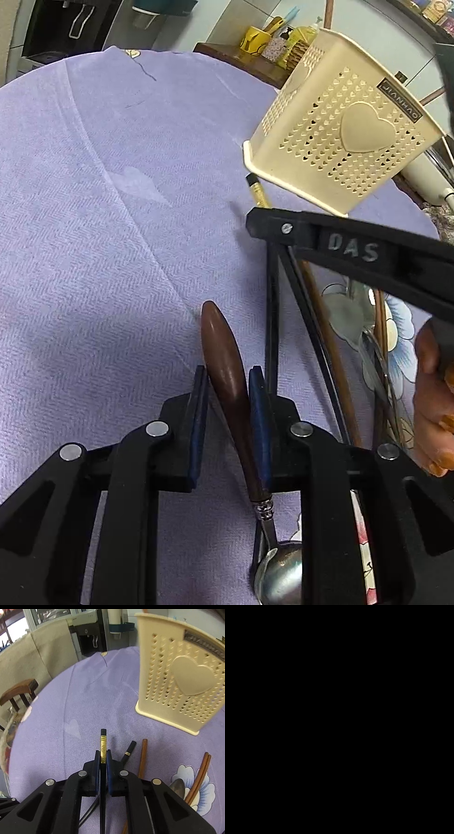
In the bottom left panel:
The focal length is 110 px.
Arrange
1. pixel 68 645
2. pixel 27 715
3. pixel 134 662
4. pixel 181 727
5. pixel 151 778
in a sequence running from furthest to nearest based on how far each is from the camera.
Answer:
pixel 68 645 > pixel 134 662 > pixel 27 715 > pixel 181 727 > pixel 151 778

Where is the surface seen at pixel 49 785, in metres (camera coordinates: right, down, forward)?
(-0.045, 0.046, 0.056)

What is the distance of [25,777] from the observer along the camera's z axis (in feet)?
0.41

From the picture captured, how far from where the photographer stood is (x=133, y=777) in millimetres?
71

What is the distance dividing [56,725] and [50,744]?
40 mm

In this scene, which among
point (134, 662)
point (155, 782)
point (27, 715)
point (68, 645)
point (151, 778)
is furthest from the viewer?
point (68, 645)

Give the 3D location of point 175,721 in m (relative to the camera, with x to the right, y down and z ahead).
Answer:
(0.108, -0.001, 0.158)

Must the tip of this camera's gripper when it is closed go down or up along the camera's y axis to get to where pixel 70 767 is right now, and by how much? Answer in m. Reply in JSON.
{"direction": "down", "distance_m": 0.026}

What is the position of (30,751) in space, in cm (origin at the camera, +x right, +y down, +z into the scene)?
(-15.7, 5.7, 15.4)

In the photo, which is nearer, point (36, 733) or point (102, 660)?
point (36, 733)

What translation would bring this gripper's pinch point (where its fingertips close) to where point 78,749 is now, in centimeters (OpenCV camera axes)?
(-4.3, 0.1, 2.8)

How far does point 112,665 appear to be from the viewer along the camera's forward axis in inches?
11.38

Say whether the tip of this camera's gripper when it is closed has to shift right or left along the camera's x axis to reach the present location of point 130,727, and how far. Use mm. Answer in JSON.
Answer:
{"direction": "right", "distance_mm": 39}

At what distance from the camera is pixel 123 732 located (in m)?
0.17

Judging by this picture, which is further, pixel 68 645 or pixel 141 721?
pixel 68 645

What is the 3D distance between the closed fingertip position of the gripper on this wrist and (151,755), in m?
0.07

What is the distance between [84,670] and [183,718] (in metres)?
0.28

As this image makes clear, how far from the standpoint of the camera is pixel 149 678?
12.4 cm

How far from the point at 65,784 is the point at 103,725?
0.12m

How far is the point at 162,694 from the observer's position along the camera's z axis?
0.13 metres

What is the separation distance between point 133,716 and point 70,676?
0.23 m

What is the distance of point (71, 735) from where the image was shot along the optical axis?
0.17 metres

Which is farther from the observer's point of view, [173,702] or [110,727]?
[110,727]

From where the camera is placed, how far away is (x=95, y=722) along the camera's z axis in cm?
18.0

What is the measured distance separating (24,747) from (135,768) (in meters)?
0.21

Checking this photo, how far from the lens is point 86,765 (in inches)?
3.61

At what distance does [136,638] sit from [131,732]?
811mm
